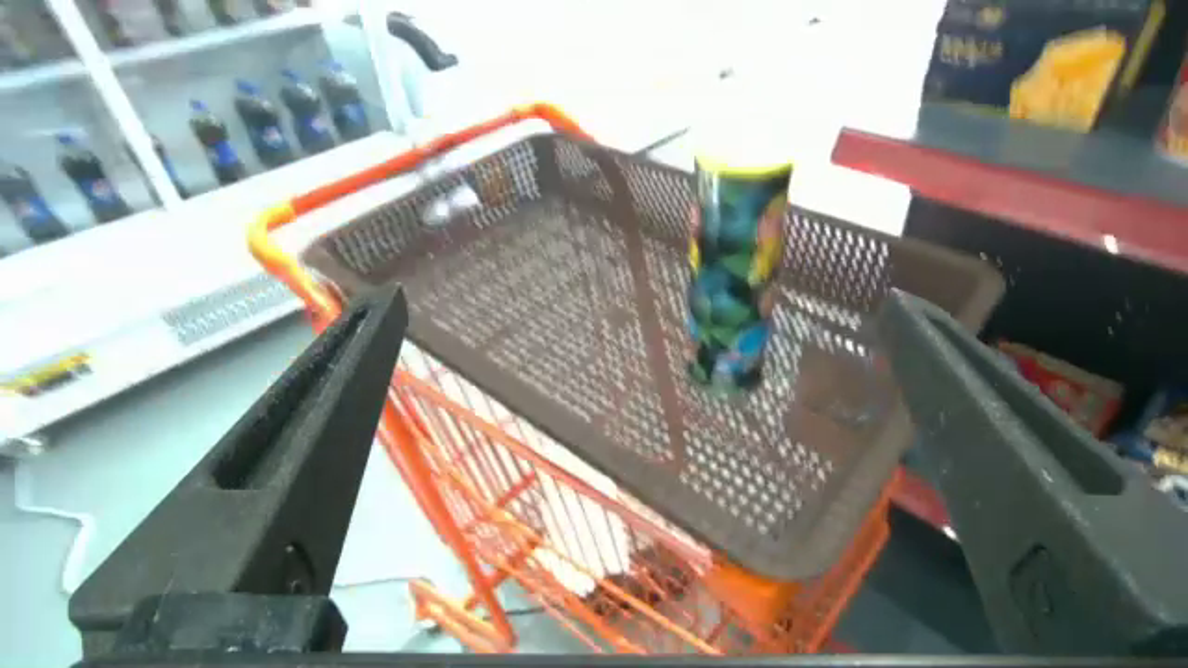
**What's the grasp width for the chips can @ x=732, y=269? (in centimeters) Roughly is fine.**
approx. 6 cm

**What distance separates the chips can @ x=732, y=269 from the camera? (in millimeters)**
approx. 431 mm

